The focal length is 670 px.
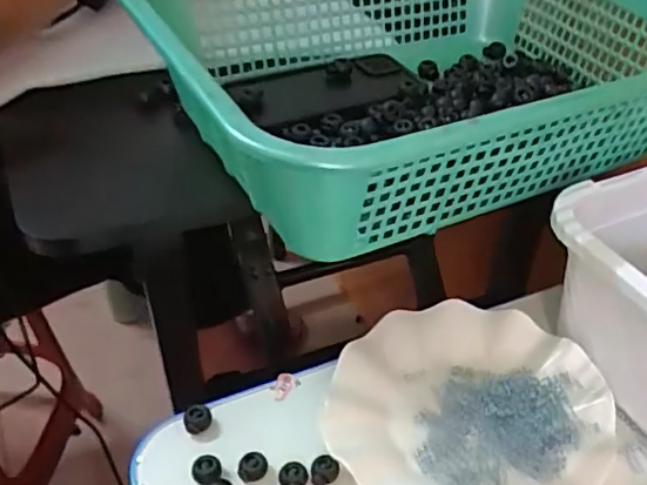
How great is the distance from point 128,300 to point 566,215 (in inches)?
44.20

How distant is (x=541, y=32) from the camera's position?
634 millimetres

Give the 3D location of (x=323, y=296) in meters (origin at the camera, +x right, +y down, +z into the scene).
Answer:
(0.002, 0.118, 1.445)

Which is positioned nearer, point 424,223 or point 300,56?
point 424,223

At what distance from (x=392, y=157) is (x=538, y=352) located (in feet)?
0.706

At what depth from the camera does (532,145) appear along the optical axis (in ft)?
1.367

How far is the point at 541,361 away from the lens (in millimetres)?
468

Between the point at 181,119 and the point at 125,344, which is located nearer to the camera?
the point at 181,119

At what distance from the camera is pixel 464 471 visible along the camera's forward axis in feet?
1.334

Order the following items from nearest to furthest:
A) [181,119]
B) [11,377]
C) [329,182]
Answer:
[329,182], [181,119], [11,377]

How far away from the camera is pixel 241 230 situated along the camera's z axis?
23.38 inches

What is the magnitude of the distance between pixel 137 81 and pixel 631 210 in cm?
40.6

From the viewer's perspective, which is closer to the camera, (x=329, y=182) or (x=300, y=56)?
(x=329, y=182)

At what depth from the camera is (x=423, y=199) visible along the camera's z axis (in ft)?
1.332

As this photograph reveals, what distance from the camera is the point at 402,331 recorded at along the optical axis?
0.486 meters

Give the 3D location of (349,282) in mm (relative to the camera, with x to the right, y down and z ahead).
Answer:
(56, 86, 1417)

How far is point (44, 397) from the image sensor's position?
3.989 feet

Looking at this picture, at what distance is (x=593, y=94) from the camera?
40.0 cm

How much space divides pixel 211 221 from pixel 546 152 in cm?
22.9

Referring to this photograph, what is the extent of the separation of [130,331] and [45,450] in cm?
49.6

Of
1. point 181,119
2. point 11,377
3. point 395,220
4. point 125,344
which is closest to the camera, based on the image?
point 395,220

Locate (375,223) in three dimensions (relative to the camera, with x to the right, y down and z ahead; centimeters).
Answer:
(3.1, -1.1, 39.9)

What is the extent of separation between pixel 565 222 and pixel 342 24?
11.57 inches
